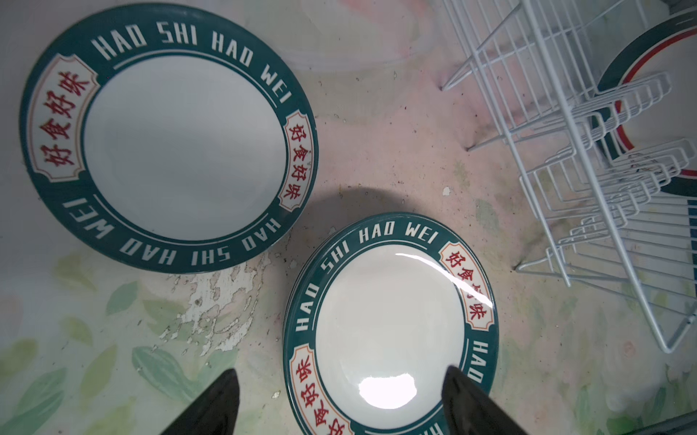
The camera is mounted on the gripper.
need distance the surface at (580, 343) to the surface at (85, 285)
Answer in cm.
~55.6 centimetres

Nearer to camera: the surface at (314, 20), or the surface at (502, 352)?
the surface at (314, 20)

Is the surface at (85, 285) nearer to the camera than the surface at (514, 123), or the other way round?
the surface at (85, 285)

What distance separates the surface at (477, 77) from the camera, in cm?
~30.9 centimetres

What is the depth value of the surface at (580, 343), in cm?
~33.7 centimetres

